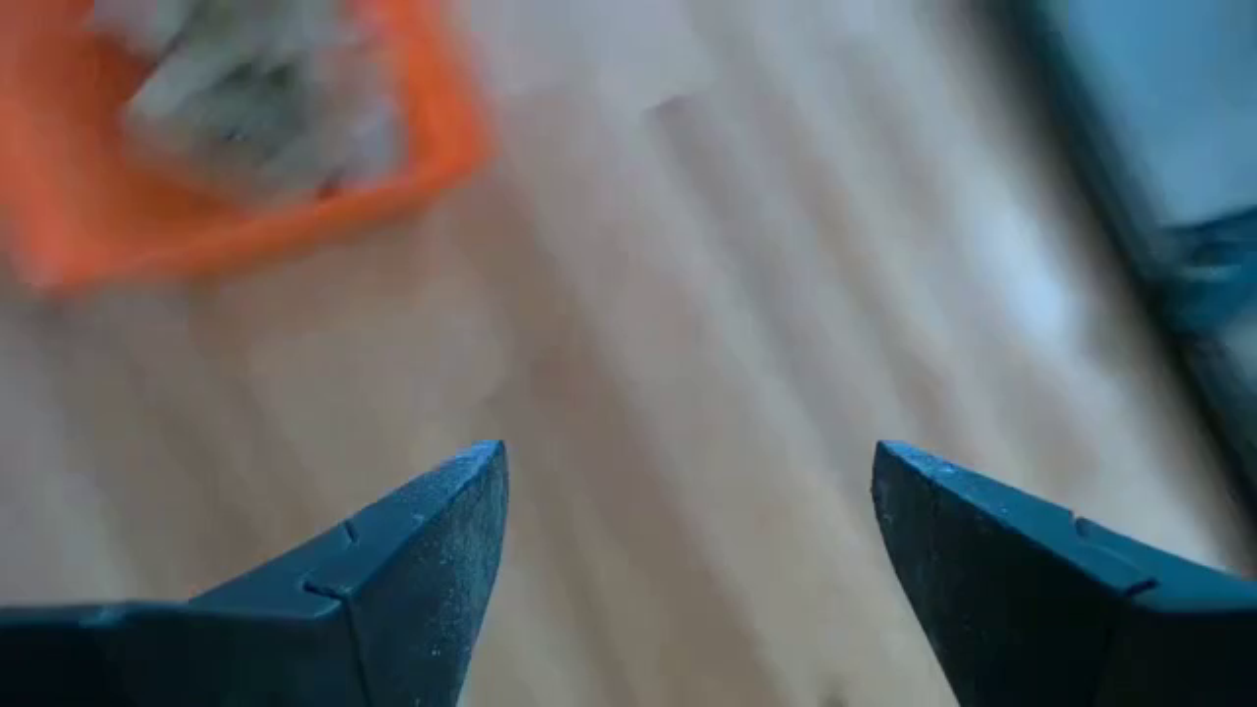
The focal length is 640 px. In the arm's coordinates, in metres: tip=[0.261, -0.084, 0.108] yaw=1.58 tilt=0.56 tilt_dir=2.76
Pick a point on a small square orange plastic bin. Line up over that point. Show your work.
Small square orange plastic bin: at (85, 215)
Where the gripper would land: (588, 460)
Error right in the image ≈ -0.145 m
Error up in the image ≈ 0.066 m
Image right, in the arm's axes = (cos(yaw), sin(yaw)) = (cos(1.58), sin(1.58)) = (-0.009, 1.000)
Image up, in the arm's axes = (-sin(yaw), cos(yaw)) = (-1.000, -0.009)
Move = error right * image right + error up * image up = -0.145 * (-0.009, 1.000) + 0.066 * (-1.000, -0.009) = (-0.065, -0.146) m
Goal = tip + move = (0.261, -0.084) + (-0.065, -0.146) = (0.196, -0.230) m
Distance to move = sqrt((-0.065)^2 + (-0.146)^2) = 0.160 m
Lined up to begin with (within 0.02 m)? 0.160 >= 0.02, so no
